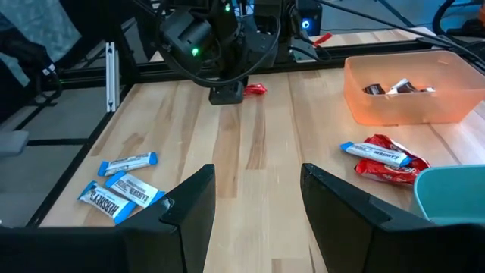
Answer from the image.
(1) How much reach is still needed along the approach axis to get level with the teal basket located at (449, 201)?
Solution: 0.128 meters.
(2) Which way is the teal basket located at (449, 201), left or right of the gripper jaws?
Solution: Right.
